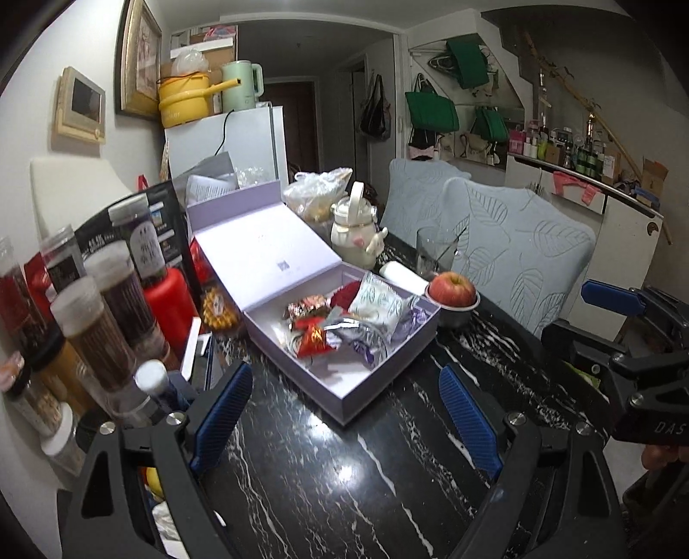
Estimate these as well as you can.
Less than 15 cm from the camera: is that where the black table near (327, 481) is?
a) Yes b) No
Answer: b
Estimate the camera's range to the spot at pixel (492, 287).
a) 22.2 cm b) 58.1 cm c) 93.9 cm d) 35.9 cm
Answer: b
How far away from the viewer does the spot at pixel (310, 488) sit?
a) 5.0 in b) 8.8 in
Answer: b
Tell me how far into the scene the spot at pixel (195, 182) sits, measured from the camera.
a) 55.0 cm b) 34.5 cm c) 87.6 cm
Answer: a
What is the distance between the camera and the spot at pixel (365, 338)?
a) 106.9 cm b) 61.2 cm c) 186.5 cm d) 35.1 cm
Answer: d
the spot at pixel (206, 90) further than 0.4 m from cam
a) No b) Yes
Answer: b
